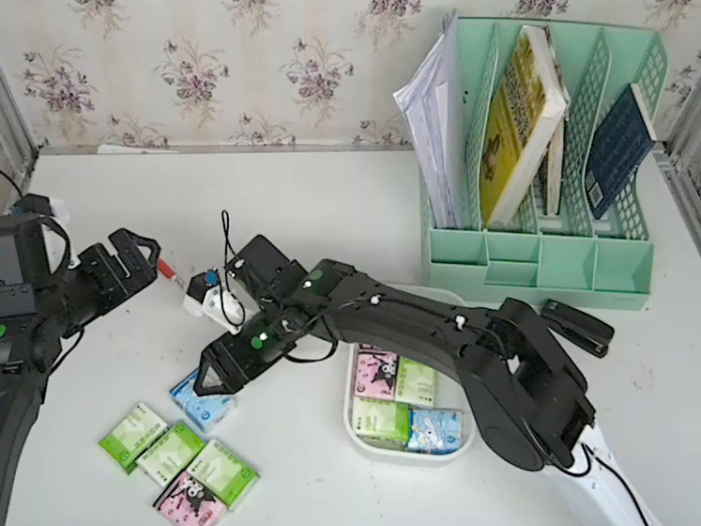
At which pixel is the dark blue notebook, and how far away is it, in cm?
(612, 161), 108.7 cm
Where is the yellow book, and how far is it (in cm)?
(512, 164), 99.6 cm
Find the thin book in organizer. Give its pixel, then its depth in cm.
(555, 169), 105.3 cm
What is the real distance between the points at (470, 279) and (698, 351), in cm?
34.0
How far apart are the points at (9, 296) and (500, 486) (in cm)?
62.0
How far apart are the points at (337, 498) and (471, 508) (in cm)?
16.6
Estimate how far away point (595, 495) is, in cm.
61.1
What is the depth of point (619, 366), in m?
0.976
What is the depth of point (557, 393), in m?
0.602
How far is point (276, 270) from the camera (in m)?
0.780
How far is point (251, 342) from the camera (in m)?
0.827
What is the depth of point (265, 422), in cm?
91.3
